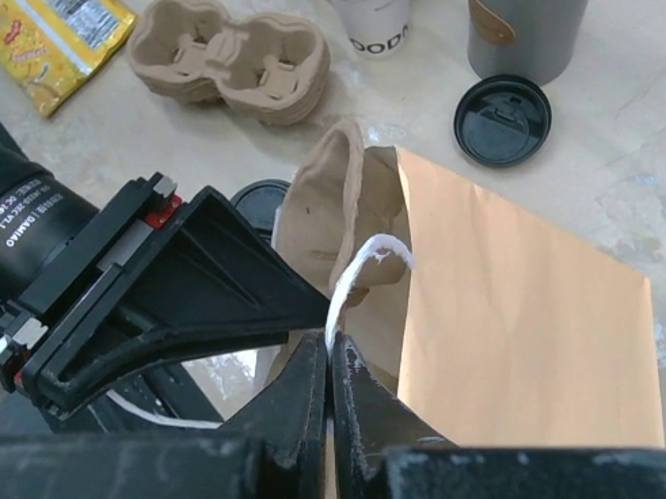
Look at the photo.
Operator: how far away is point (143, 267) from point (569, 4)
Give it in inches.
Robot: 16.6 in
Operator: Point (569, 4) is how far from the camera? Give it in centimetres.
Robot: 44.9 cm
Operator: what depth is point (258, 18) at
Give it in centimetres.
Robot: 55.9 cm
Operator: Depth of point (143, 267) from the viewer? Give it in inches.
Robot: 7.9 in
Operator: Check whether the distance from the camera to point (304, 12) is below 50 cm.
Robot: No
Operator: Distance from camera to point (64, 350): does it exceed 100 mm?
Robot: Yes
